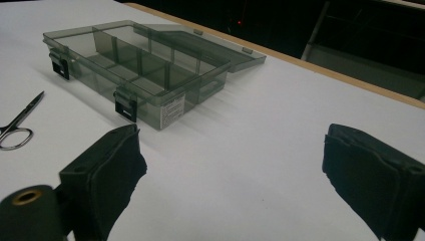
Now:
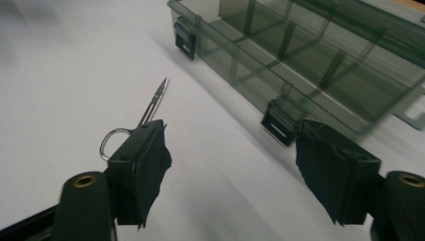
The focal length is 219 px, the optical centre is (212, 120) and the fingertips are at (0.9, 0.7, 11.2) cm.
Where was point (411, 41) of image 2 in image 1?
[214, 55]
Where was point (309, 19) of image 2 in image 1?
[163, 49]
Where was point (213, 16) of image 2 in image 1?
[91, 52]
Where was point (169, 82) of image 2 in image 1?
[44, 95]
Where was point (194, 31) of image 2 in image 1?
[65, 57]
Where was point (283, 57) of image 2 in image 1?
[142, 73]
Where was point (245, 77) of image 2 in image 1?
[111, 88]
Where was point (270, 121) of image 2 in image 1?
[121, 108]
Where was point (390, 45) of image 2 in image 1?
[206, 59]
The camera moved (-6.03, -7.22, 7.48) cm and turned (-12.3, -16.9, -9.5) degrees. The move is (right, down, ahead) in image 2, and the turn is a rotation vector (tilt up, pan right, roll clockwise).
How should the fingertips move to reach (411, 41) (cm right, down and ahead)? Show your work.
Same point in image 1: (214, 55)
Lens distortion: small
With the camera's turn undone = (214, 55) rotated by (12.3, 16.9, 9.5) degrees = (301, 1)
Disparity in x = 301 - 411 = -110 px
Pixels from centre = 301 - 212 = 89 px
Depth = (focal length * move right - pixels from centre * move ahead) / disparity = (219 * (-6.03) - 89 * 7.48) / (-110) = (-1320.57 - 665.72) / (-110) = -1986.29 / (-110) = 18.1 cm
Right of the camera: about 16.6 cm
Down from the camera: about -6.6 cm
From the fingertips = (right, down, depth) - fingertips = (16.6, -6.6, 18.1) - (0.9, 0.7, 11.2) = (15.7, -7.3, 6.9) cm
Between the fingers? no
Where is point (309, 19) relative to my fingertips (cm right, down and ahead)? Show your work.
Same point in image 1: (163, 49)
Lens distortion: small
With the camera's turn undone = (163, 49) rotated by (12.3, 16.9, 9.5) degrees = (244, -9)
Disparity in x = 244 - 309 = -65 px
Pixels from centre = 244 - 212 = 32 px
Depth = (focal length * move right - pixels from centre * move ahead) / disparity = (219 * (-6.03) - 32 * 7.48) / (-65) = (-1320.57 - 239.36) / (-65) = -1559.93 / (-65) = 24.0 cm
Right of the camera: about 10.8 cm
Down from the camera: about -11.2 cm
From the fingertips = (right, down, depth) - fingertips = (10.8, -11.2, 24.0) - (0.9, 0.7, 11.2) = (9.9, -11.9, 12.8) cm
Between the fingers? no
